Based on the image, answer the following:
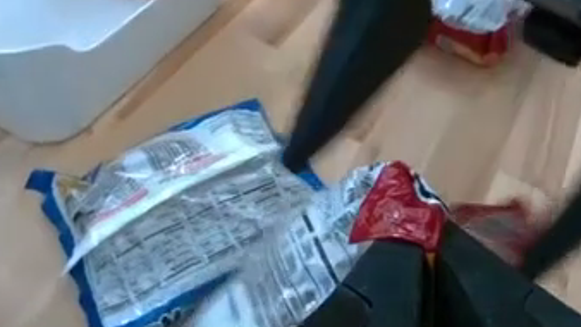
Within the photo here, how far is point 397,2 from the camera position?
0.15 metres

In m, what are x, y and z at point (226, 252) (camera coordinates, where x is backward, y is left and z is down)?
(-0.274, 0.030, 0.042)

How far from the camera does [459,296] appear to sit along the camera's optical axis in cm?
7.3

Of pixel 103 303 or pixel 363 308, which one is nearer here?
pixel 363 308

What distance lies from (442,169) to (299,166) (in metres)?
0.23

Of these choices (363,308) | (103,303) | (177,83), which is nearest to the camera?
(363,308)

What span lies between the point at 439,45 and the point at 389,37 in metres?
0.28

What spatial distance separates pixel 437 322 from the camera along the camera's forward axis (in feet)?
0.28

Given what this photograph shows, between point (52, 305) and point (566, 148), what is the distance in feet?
1.09

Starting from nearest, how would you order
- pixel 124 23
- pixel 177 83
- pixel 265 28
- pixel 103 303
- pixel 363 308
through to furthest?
pixel 363 308
pixel 103 303
pixel 124 23
pixel 177 83
pixel 265 28

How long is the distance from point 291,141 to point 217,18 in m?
0.30

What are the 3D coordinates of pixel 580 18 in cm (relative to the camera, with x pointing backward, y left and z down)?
(-13.8, -7.7, -3.9)

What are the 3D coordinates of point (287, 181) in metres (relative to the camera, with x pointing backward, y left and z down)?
(-0.304, 0.000, 0.010)

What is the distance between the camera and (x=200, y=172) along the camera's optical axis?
288mm

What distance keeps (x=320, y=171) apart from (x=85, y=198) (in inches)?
5.23

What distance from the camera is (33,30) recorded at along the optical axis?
392 millimetres

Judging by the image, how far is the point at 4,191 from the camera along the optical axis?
326mm

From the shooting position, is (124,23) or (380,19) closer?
(380,19)

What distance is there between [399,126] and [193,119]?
13.6 cm

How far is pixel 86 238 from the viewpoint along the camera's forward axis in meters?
0.28

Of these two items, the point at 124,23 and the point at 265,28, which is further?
the point at 265,28

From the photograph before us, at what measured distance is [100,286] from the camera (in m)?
0.27

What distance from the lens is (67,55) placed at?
0.983ft
